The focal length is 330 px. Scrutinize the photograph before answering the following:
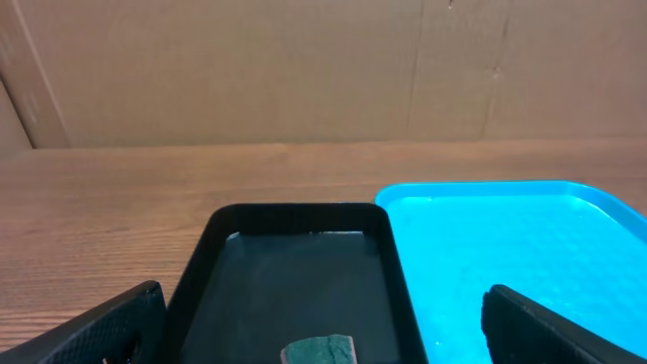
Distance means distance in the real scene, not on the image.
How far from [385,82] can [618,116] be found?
17.83 inches

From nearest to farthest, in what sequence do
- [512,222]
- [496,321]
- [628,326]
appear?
[496,321], [628,326], [512,222]

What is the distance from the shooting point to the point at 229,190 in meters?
0.47

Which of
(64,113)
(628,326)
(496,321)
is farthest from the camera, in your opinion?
(64,113)

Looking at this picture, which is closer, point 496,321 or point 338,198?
point 496,321

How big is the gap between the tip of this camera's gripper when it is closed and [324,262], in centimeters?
24.3

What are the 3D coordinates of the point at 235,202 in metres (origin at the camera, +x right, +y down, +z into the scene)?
(-0.120, 0.027, 0.439)

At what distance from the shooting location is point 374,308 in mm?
284

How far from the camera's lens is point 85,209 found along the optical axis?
0.43 m

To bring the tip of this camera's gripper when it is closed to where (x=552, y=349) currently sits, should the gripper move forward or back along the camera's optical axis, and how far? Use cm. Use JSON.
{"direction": "back", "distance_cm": 2.7}

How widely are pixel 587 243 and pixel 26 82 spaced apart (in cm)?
83.7

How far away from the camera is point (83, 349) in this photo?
0.06 m

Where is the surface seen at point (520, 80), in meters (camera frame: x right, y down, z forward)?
(0.342, -0.179, 0.569)

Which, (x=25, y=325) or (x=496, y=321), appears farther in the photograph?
(x=25, y=325)

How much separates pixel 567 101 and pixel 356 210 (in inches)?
19.72

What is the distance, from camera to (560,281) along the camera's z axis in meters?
0.31

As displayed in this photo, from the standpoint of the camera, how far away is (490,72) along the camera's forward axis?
560 mm

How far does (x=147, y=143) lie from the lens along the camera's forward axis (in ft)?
1.97

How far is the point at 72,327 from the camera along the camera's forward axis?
2.56 inches

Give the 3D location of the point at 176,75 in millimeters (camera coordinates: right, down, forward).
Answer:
(-247, -179, 543)

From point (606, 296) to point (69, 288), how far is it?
0.50 m

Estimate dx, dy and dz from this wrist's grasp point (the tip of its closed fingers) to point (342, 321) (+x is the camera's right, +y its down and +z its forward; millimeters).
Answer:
(16, 82, 179)

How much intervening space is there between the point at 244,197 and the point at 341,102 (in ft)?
0.81

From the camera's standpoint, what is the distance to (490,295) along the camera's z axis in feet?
0.31

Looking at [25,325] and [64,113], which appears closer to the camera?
[25,325]

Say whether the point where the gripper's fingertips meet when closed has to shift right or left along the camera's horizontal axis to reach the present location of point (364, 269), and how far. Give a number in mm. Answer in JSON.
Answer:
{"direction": "right", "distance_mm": 40}

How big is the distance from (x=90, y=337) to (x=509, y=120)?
26.83 inches
